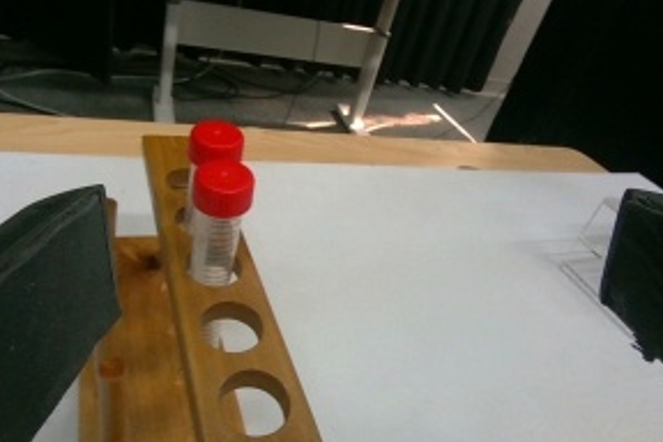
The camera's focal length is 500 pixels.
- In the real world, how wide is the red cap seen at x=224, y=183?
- Around 1.9cm across.
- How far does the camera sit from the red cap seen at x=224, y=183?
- Its depth is about 16.8cm.
